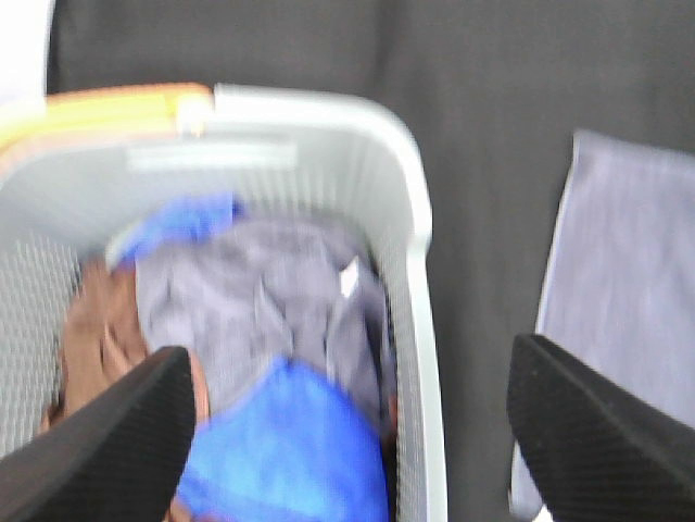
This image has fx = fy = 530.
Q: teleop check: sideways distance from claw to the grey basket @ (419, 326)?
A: To be in line with the grey basket @ (419, 326), the fingertips should slide 4.6 centimeters to the right.
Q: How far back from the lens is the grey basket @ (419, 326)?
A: The camera's distance to the grey basket @ (419, 326) comes out to 31.4 centimeters.
